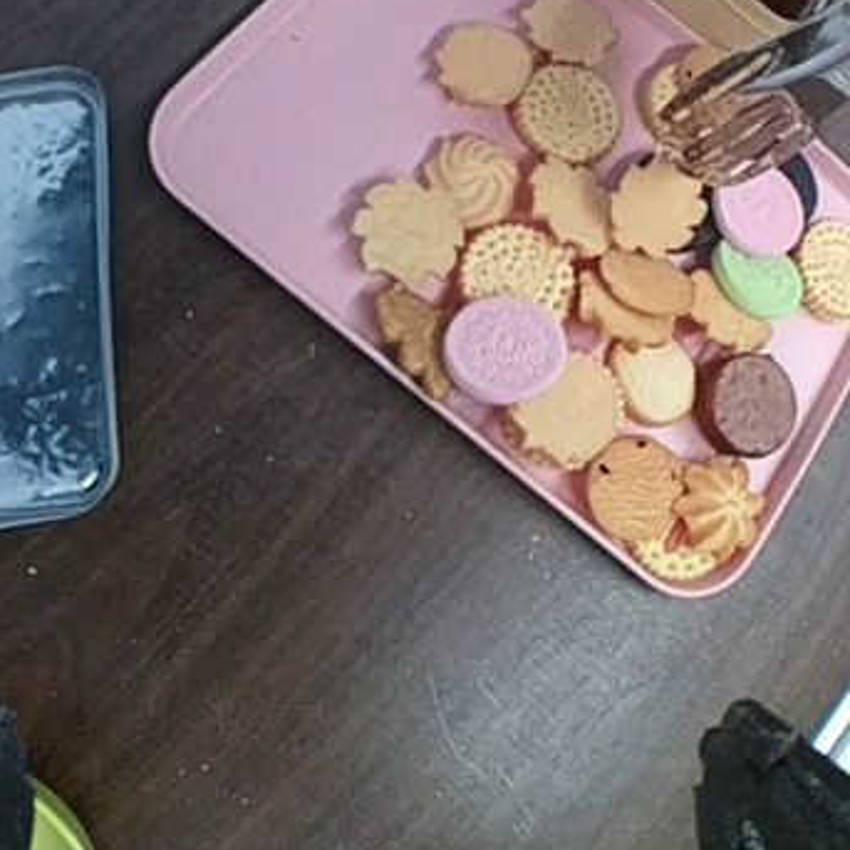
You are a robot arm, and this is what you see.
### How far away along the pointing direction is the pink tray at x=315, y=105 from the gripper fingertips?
11.3 inches

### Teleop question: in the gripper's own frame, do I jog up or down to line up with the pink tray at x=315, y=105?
up

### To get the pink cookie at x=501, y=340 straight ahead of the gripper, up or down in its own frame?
down

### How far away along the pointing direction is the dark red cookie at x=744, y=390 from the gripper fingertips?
8.5 inches

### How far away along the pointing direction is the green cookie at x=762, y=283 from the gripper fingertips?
9.6 inches

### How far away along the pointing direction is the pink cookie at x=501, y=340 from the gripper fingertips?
8.3 inches

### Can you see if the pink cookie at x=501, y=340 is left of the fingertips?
no

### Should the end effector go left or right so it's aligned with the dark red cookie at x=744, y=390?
right

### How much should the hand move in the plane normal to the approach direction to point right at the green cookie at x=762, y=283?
6.6 inches to the right; 1.2 inches down

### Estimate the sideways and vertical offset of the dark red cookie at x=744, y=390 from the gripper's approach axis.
6.1 inches to the right; 2.6 inches down

